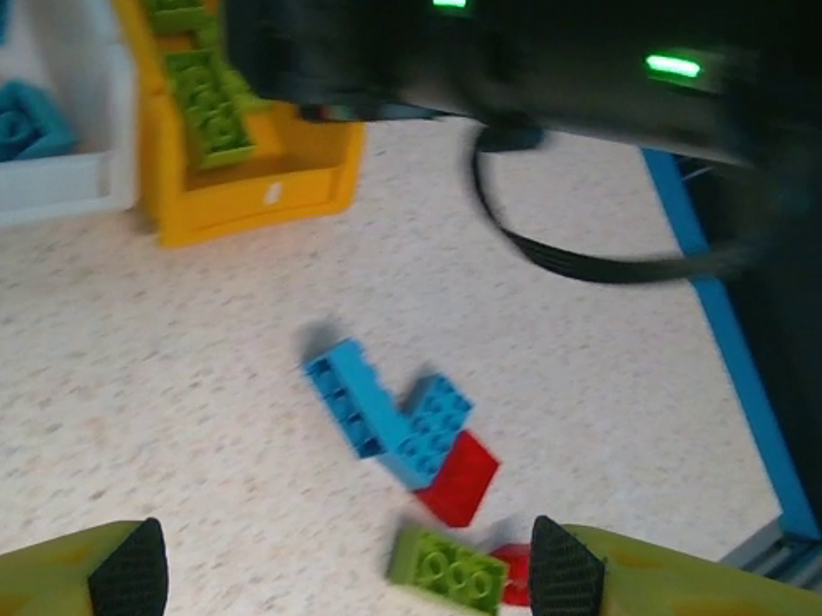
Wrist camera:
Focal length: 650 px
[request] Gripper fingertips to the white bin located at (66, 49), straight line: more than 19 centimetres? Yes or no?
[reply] Yes
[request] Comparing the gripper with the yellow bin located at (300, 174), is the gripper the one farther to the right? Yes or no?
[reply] Yes
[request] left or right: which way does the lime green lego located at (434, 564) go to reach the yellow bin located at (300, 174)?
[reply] left
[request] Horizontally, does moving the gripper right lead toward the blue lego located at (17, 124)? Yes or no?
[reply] No
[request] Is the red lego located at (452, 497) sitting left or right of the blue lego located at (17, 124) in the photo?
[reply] right
